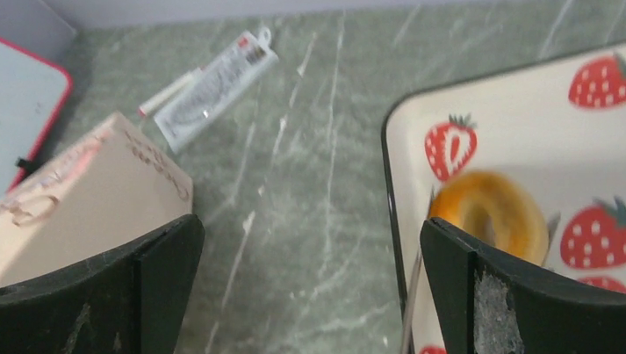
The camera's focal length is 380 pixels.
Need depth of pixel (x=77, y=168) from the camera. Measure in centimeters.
around 28.8 centimeters
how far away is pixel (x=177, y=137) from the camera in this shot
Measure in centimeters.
around 49.0 centimeters
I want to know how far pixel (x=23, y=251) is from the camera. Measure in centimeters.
around 22.4 centimeters
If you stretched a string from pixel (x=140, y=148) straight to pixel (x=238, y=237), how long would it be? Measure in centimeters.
around 12.8 centimeters
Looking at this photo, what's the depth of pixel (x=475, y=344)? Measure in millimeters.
around 96 millimeters
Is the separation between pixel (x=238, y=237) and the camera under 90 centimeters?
yes
